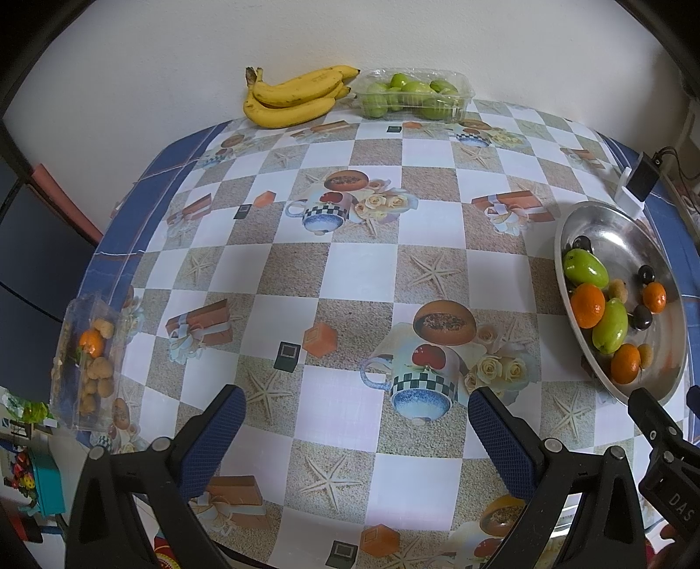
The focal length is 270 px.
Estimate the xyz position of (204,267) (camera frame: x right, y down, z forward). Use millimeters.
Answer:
(-180, -48, 283)

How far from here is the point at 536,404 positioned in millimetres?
173

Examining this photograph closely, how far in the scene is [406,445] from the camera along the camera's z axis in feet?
0.594

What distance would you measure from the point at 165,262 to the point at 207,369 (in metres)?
0.186

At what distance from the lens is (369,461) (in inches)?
7.07

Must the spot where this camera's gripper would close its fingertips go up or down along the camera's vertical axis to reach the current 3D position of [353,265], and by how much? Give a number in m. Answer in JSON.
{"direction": "up", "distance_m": 0.075}

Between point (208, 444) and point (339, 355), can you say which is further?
point (339, 355)

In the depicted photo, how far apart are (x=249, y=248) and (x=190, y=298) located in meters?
0.091

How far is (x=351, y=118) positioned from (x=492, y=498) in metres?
0.525

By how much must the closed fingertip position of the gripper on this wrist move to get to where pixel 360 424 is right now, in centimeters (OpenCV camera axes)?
(0.5, 5.5, 6.2)

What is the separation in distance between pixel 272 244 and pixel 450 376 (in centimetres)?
22.0

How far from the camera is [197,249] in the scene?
0.298m

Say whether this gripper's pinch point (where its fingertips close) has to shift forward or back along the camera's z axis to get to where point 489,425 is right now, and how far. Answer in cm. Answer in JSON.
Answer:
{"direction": "back", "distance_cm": 4.4}

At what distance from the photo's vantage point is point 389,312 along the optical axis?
8.90 inches

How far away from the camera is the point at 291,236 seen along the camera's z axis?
277mm

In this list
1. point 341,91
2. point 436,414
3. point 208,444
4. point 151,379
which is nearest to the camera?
point 208,444

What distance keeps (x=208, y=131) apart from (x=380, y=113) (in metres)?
0.420

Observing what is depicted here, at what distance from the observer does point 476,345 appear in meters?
0.202

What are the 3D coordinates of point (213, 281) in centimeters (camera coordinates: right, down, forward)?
(-15.8, -3.0, 27.1)

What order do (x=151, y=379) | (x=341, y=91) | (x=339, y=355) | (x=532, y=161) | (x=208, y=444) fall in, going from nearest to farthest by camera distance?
1. (x=208, y=444)
2. (x=339, y=355)
3. (x=151, y=379)
4. (x=532, y=161)
5. (x=341, y=91)

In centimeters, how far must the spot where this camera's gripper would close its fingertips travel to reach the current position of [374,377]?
7.8

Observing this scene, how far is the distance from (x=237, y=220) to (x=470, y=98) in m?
0.380

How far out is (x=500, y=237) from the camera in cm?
23.7

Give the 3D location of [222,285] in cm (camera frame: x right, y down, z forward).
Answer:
(-14.5, -2.4, 26.7)

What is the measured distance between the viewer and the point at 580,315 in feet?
0.560

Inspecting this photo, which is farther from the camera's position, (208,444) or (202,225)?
(202,225)

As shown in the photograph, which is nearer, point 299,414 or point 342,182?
point 299,414
